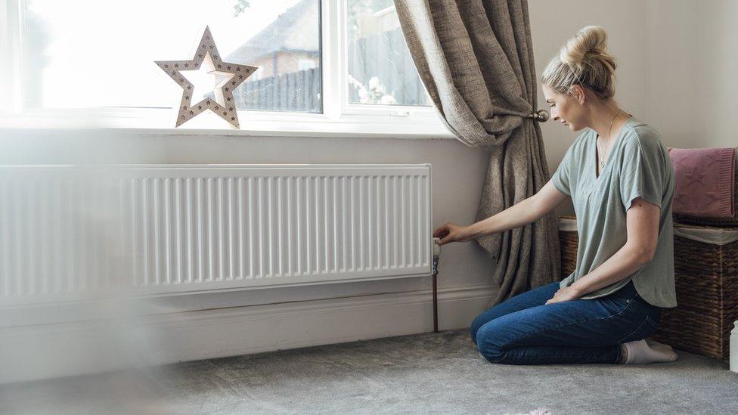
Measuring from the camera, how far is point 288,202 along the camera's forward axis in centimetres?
188

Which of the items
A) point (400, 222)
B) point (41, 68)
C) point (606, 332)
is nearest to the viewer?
point (41, 68)

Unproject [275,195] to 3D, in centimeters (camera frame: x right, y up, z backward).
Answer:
(-26, 3, -186)

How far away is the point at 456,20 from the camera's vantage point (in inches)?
81.5

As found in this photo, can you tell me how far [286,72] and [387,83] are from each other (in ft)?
1.19

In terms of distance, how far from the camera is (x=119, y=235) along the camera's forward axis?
0.88ft

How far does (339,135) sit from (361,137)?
0.08 meters

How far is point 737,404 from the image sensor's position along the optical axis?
4.72ft

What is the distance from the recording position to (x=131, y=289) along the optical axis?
282 mm

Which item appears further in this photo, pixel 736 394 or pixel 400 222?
pixel 400 222

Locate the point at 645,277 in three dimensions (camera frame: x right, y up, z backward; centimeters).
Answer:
(72, -18, -172)

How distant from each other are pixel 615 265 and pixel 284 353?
955mm

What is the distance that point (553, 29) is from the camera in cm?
243

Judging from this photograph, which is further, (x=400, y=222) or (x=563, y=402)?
(x=400, y=222)

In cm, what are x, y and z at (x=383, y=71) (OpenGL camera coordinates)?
(5, 47, -228)

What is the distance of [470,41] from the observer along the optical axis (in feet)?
7.00

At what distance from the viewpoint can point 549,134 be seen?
2.44 meters

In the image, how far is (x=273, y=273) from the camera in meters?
1.87

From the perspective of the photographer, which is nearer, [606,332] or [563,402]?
[563,402]

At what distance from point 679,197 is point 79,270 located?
6.57 ft

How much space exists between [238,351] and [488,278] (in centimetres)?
90

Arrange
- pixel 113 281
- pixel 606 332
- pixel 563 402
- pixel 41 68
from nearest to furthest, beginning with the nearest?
1. pixel 113 281
2. pixel 41 68
3. pixel 563 402
4. pixel 606 332

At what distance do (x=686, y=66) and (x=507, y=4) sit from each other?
2.60 ft
